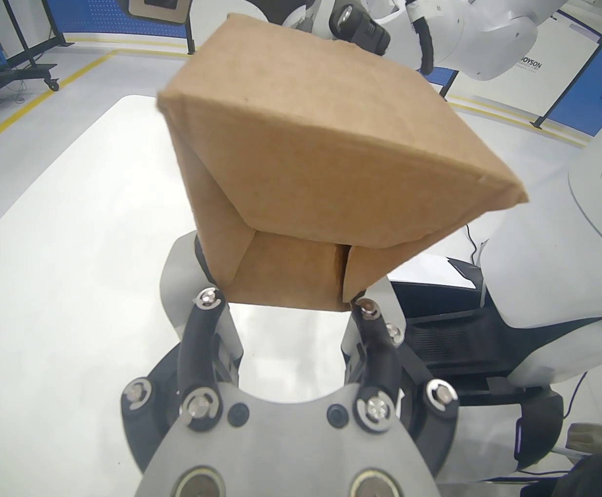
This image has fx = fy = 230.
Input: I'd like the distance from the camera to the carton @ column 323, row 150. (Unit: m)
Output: The camera is separated from the carton @ column 323, row 150 by 0.047 meters.
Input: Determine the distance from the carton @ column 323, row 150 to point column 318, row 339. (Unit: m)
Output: Point column 318, row 339 lies at a distance from the carton @ column 323, row 150 of about 0.283 meters.
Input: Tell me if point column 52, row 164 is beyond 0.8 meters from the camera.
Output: no
